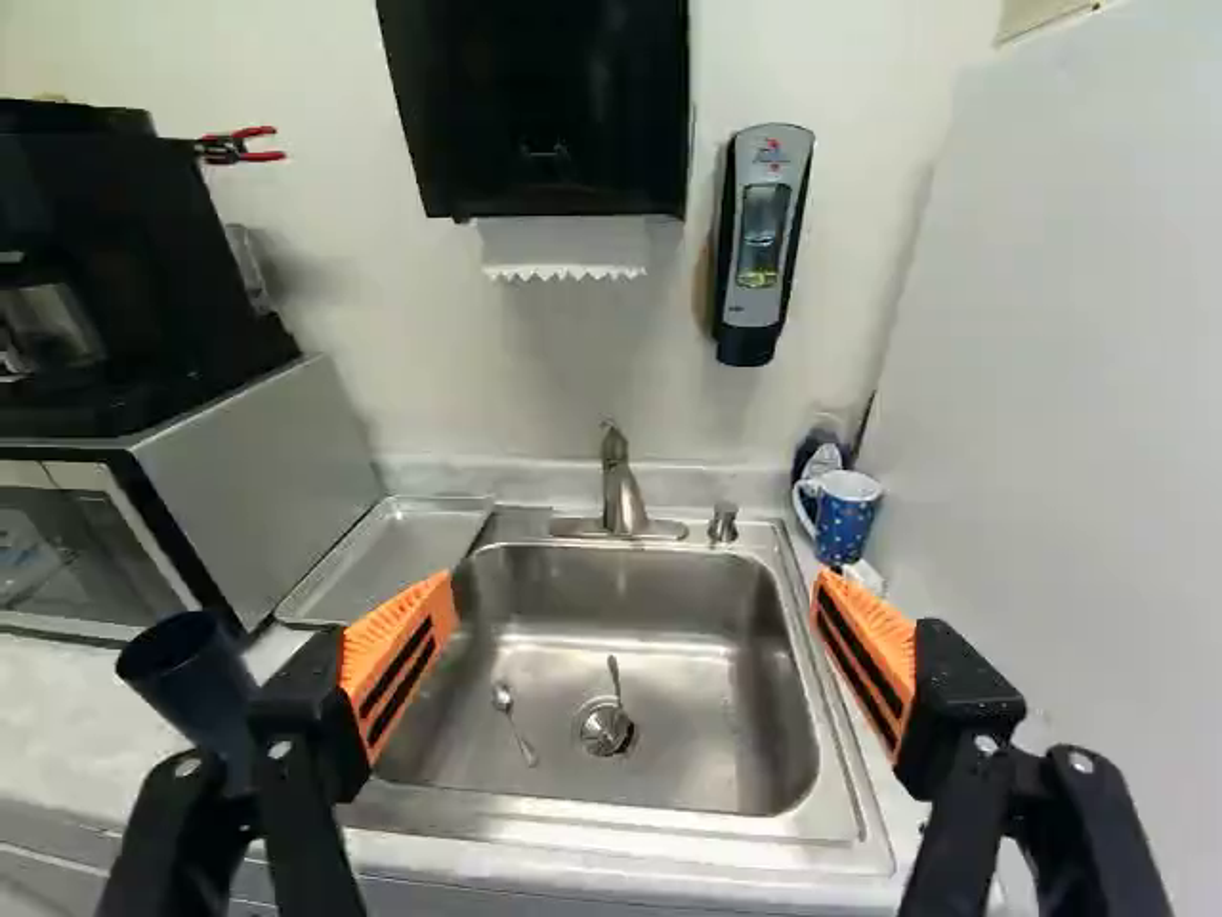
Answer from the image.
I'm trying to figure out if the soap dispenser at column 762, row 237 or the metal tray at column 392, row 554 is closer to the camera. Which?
The soap dispenser is nearer the lens.
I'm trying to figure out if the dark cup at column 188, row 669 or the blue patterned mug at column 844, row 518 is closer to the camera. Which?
The dark cup is nearer the lens.
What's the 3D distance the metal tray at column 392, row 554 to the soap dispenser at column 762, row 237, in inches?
Roughly 30.6 inches.
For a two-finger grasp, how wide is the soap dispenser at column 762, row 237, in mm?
The soap dispenser at column 762, row 237: about 110 millimetres.
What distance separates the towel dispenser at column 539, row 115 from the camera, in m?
Around 0.447 metres.
